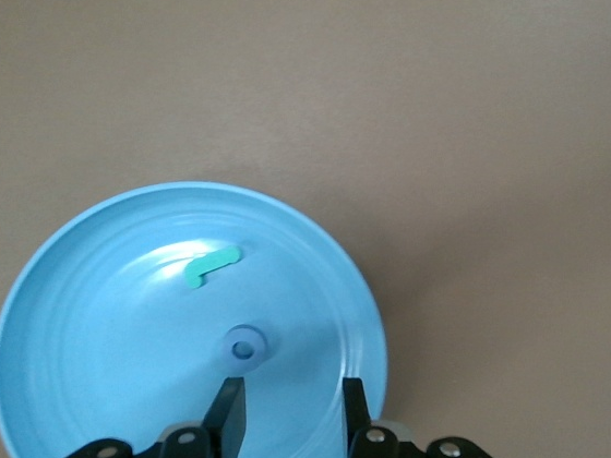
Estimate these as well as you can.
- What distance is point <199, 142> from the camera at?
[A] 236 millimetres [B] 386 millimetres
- [A]
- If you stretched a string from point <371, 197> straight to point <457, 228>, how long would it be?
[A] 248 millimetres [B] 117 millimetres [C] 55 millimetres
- [C]
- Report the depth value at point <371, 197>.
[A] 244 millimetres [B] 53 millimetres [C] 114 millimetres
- [A]
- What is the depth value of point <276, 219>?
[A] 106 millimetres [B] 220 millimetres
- [B]
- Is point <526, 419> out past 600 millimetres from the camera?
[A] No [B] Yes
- [A]
